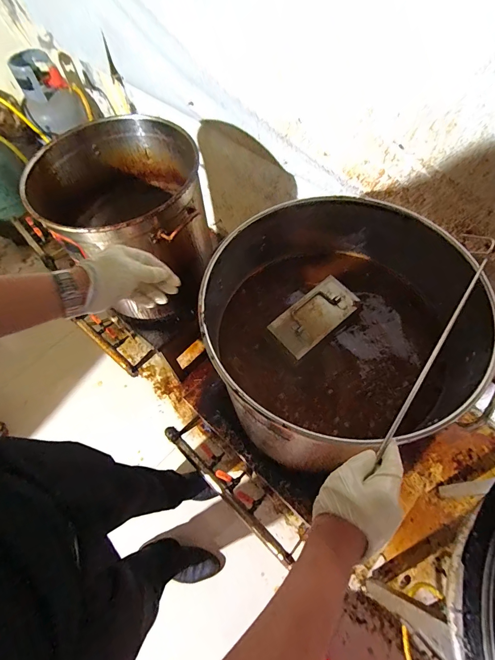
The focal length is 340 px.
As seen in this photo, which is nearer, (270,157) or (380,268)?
(380,268)

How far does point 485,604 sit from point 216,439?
0.974 m

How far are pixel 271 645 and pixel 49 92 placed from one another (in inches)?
87.42

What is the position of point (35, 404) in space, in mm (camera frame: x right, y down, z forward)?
(-939, 330, 1494)

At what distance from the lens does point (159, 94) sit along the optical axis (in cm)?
148.4

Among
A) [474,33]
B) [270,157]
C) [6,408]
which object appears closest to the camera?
[474,33]

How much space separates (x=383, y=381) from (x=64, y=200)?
116.1 cm

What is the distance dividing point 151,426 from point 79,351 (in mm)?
517

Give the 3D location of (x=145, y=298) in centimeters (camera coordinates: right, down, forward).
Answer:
(-16.4, -5.0, 54.0)

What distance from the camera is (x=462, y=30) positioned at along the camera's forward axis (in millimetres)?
639

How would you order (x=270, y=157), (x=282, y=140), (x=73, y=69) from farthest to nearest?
(x=73, y=69), (x=270, y=157), (x=282, y=140)

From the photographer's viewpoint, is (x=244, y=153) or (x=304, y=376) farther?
(x=244, y=153)

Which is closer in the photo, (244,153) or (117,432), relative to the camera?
(244,153)

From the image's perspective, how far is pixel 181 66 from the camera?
149.4 cm

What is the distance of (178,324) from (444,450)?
1.190 metres

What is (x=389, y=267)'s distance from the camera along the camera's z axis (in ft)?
2.769

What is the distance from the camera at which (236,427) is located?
1.032 meters

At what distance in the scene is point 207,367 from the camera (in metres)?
1.513

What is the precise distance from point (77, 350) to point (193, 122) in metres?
1.140

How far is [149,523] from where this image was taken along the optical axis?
123.3 cm

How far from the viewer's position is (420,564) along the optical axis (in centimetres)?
119.5

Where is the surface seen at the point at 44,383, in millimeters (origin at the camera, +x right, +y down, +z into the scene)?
(-925, 245, 1536)

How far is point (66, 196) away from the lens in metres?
1.151
